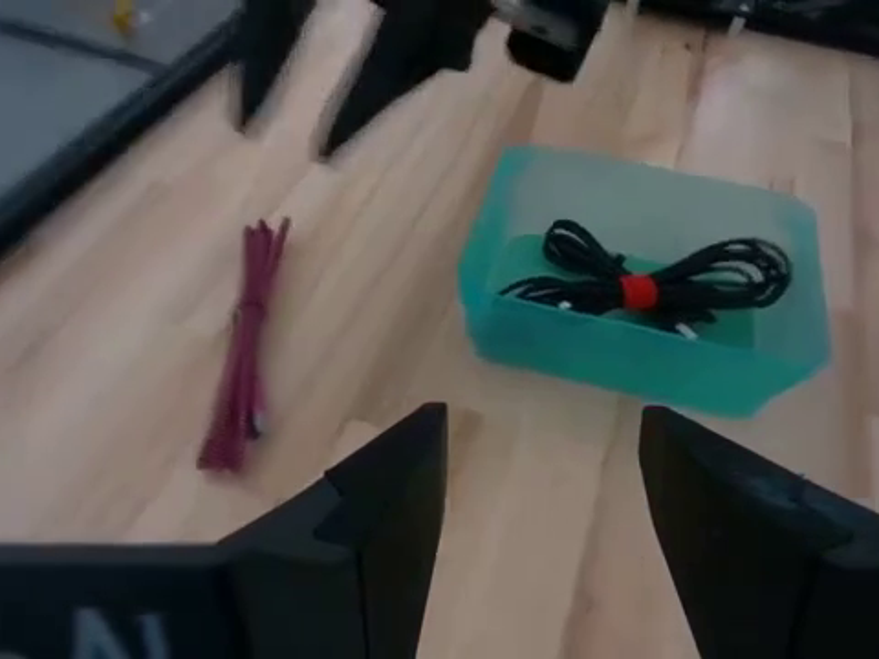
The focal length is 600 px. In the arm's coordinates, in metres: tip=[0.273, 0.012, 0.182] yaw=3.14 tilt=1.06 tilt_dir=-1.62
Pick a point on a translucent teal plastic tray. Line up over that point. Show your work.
Translucent teal plastic tray: at (654, 211)
Going straight down, the gripper lands: below the picture
Offset right in the picture: about 0.099 m
Offset up in the picture: about 0.249 m
Picture right, in the arm's axes = (cos(yaw), sin(yaw)) = (cos(3.14), sin(3.14)) = (-1.000, 0.002)
Picture up, in the arm's axes = (-sin(yaw), cos(yaw)) = (-0.002, -1.000)
Move = offset right * picture right + offset up * picture up = 0.099 * (-1.000, 0.002) + 0.249 * (-0.002, -1.000) = (-0.099, -0.249) m
Goal = tip + move = (0.273, 0.012) + (-0.099, -0.249) = (0.174, -0.237) m
Length of the move = sqrt((-0.099)^2 + (-0.249)^2) = 0.268 m
Already lined up (within 0.02 m)? 0.268 >= 0.02, so no
